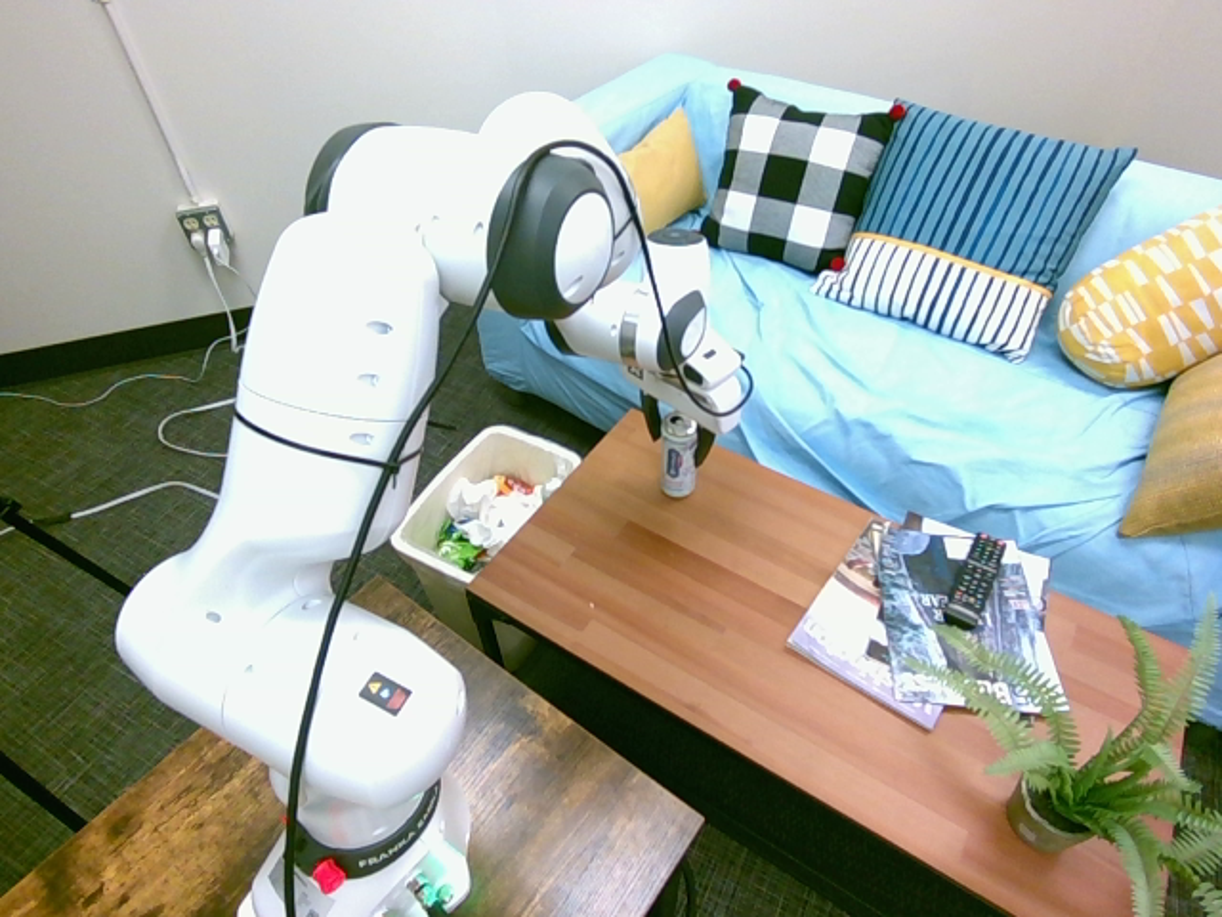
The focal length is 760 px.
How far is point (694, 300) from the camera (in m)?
0.859
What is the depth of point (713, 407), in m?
0.975
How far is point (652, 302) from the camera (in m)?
0.841
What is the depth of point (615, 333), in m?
0.855
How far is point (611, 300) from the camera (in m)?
0.856
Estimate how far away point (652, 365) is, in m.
0.869
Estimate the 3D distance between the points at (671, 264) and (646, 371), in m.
0.219
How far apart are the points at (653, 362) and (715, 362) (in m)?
0.122
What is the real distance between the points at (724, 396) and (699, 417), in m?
0.062
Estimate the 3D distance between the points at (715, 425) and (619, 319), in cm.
22.1
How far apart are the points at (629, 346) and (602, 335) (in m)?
0.034
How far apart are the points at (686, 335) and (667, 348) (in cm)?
2.8
